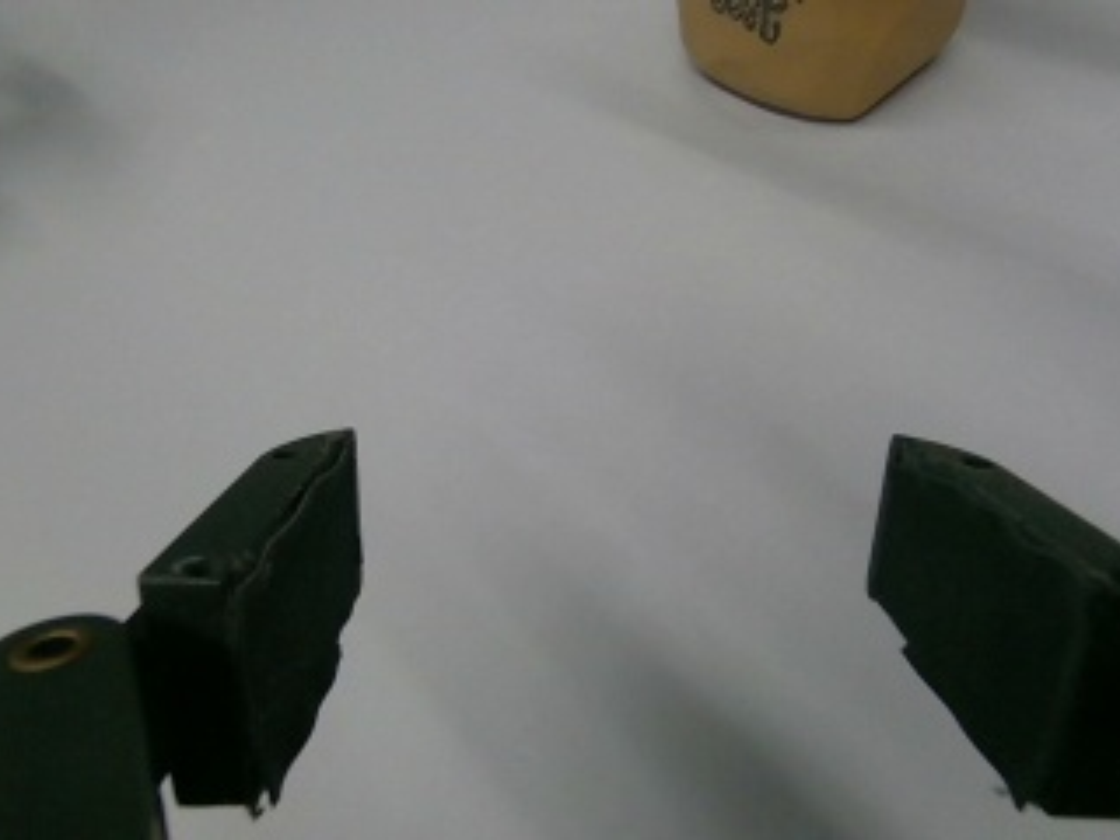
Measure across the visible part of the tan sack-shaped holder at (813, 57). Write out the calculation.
Real size: about 7.0 cm
Edges: (691, 59), (932, 59)
Apparent size = 932 - 691 = 241 px
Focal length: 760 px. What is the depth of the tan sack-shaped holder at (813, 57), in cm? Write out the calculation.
Distance = focal length * real size / apparent size = 760 * 7.0 / 241 = 22.1 cm
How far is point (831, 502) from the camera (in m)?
0.158
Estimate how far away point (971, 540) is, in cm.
7.9
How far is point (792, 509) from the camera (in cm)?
16.0
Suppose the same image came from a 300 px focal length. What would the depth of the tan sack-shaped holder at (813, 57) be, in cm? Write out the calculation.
Distance = focal length * real size / apparent size = 300 * 7.0 / 241 = 8.7 cm
